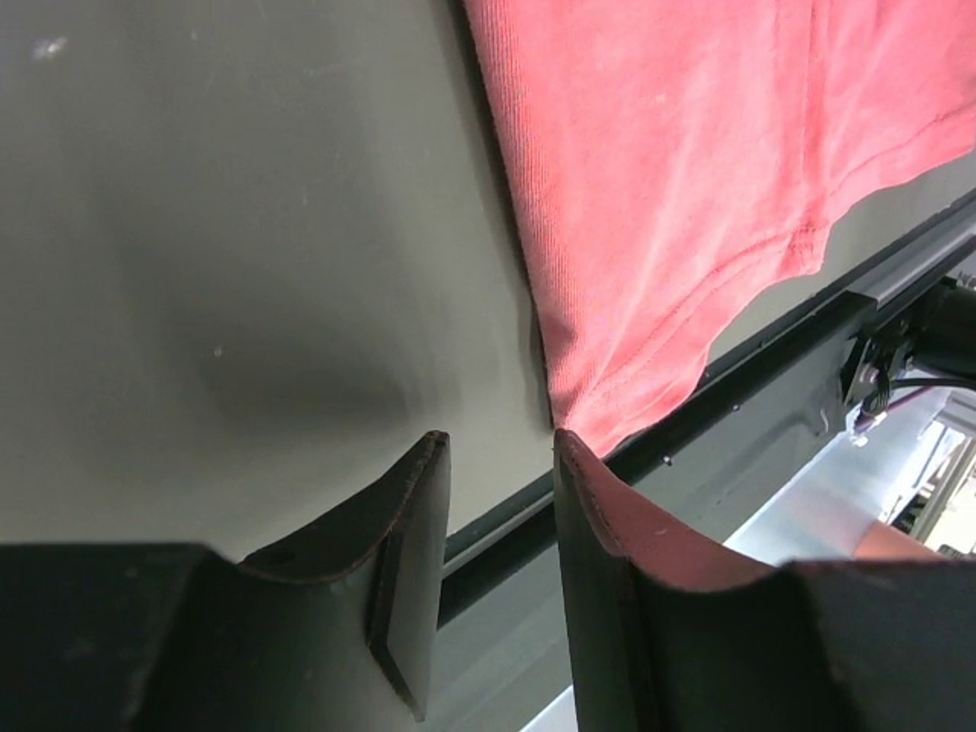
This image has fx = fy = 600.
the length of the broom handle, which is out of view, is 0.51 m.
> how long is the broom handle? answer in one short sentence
the broom handle is 0.51 m long.
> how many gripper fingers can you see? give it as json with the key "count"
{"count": 2}
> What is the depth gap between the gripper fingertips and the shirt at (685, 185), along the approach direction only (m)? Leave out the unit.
0.068
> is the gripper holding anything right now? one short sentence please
no, the gripper is open with nothing held between its fingers.
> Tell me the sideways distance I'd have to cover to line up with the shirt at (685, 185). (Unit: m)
0.052 to the right
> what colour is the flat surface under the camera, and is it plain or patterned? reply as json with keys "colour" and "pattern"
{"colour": "grey", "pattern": "plain"}
